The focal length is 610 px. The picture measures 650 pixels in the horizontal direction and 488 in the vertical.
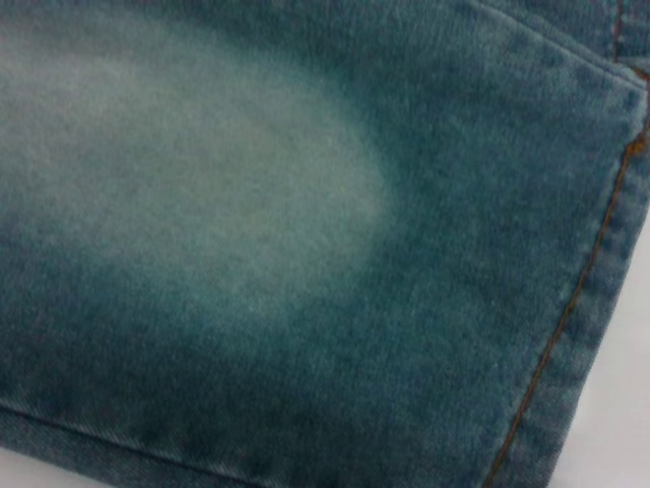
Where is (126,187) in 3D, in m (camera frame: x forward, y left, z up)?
(0.193, 0.064, 0.018)

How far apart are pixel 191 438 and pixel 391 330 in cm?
6.5

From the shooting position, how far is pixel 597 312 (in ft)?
0.63

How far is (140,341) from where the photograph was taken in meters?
0.18

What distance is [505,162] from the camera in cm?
20.2

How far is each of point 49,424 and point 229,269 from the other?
0.212 ft

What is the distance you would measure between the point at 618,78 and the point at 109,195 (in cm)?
16.1

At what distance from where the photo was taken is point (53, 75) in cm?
20.0

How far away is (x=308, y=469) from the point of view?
0.17 m

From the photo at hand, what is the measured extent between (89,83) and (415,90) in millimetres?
105

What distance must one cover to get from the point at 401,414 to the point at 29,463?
0.10m

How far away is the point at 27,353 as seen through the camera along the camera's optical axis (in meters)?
0.17

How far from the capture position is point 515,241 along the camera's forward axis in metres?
0.20

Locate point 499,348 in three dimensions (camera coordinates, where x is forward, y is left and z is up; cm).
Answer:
(18.8, -5.1, -3.1)

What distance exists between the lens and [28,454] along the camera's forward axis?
16.9 centimetres

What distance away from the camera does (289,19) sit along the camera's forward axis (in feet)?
0.64

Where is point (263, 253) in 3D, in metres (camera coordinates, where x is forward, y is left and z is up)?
(0.190, 0.021, -0.002)
